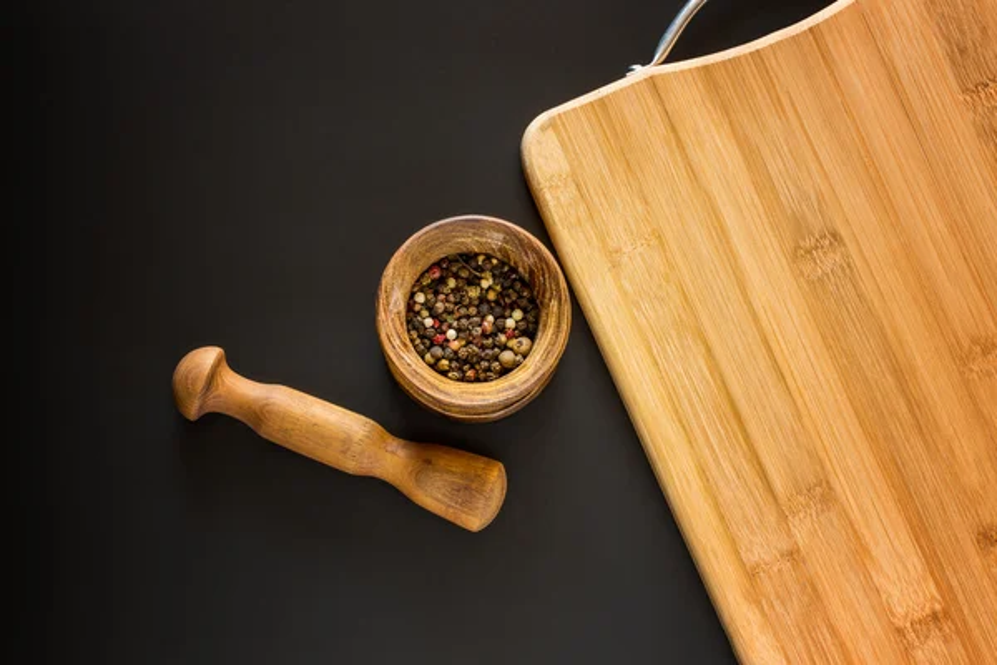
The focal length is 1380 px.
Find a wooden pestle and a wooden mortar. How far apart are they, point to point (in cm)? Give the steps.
Wooden pestle: pixel (343, 439), depth: about 65.7 cm
Wooden mortar: pixel (505, 251), depth: about 65.6 cm
Difference across the image: about 11.8 cm
Depth difference = 65.7 - 65.6 = 0.1 cm
Straight-line distance = sqrt(difference across the image^2 + depth difference^2) = sqrt(11.8^2 + 0.1^2) = 11.8 cm
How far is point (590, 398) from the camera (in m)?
0.69
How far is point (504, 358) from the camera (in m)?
0.66
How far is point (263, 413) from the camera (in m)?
0.66
